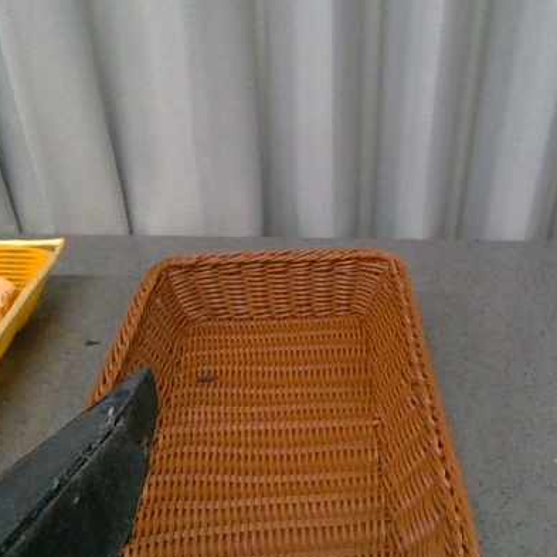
The in-plane displacement between the gripper axis and the basket at <305, 468> amounts to 3 cm left and 26 cm down.
The along-axis distance from the fingertips to the basket at <305, 468> works out to 19 cm.
